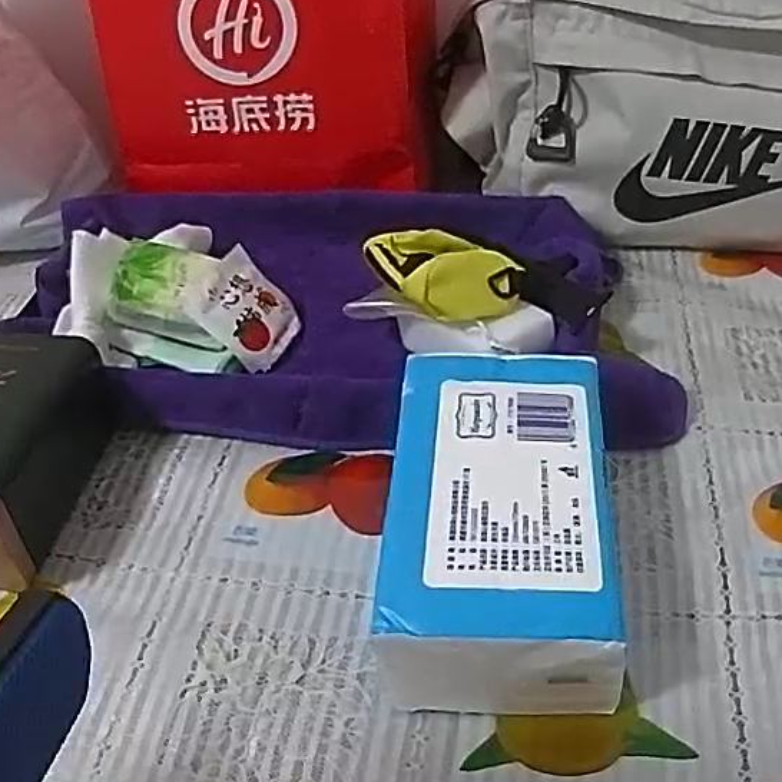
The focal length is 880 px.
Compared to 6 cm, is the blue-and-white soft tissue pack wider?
Yes
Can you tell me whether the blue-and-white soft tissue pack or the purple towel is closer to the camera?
Pretty sure it's the blue-and-white soft tissue pack.
